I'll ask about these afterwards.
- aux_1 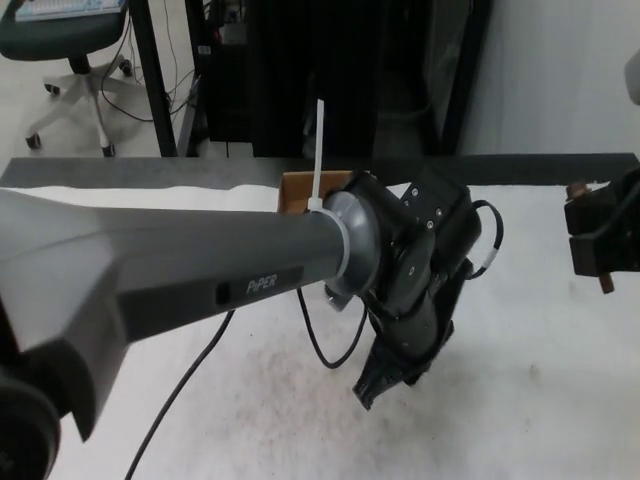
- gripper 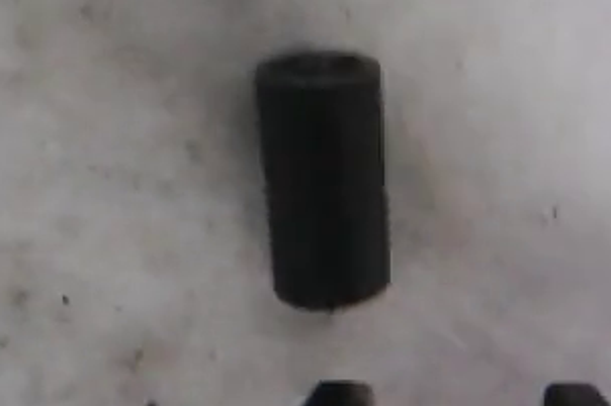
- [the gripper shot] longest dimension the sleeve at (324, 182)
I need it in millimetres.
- Approximately 38 millimetres.
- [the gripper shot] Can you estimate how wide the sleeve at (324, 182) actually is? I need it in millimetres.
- Approximately 17 millimetres.
